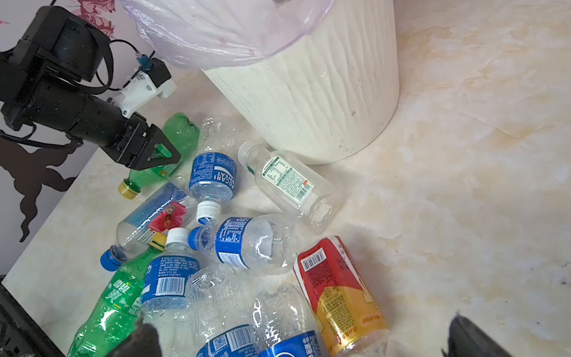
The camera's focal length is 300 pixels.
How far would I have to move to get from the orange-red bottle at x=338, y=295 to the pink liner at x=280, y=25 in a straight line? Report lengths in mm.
221 millimeters.
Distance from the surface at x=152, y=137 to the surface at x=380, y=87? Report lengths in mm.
325 millimeters.
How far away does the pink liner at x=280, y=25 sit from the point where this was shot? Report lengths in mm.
231 millimeters.
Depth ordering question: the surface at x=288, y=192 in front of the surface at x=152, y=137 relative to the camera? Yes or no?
Yes.
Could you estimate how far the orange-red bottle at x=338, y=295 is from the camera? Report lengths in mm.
268 millimeters.
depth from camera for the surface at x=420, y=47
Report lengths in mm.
431 millimeters.
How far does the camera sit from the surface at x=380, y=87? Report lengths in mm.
338 millimeters.
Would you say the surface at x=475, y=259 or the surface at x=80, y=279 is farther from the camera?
The surface at x=80, y=279.
